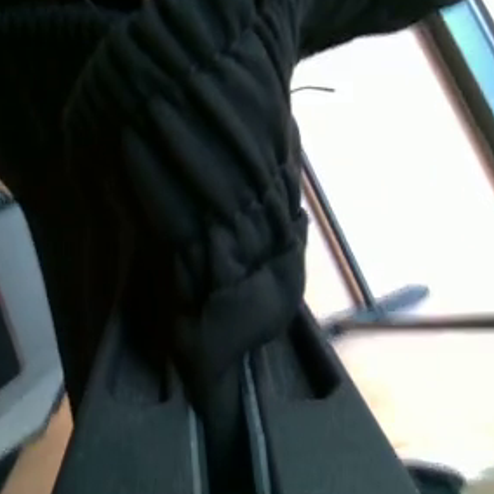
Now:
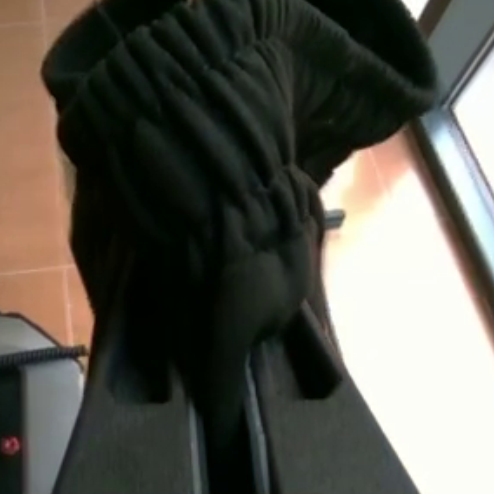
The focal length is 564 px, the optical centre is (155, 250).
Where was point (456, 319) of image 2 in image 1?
[402, 62]
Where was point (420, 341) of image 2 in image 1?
[368, 95]
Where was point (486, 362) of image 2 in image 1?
[435, 101]
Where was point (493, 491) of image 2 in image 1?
[449, 222]
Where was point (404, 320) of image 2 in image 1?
[350, 77]
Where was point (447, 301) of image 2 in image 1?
[392, 46]
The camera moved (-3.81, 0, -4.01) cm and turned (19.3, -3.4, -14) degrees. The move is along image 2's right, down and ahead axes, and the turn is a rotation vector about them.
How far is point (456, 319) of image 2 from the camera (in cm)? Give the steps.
In image 1: (402, 62)
Lens distortion: small
Without the rotation = (402, 62) rotated by (-19.3, 3.4, 14) degrees = (449, 322)
Shift in x = 449 - 456 = -7 px, too small to triangulate
Depth ~ 126.8 cm
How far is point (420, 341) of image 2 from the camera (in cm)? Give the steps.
In image 1: (368, 95)
Lens distortion: small
Without the rotation = (368, 95) rotated by (-19.3, 3.4, 14) degrees = (411, 346)
Shift in x = 411 - 420 = -9 px, too small to triangulate
Depth ~ 124.8 cm
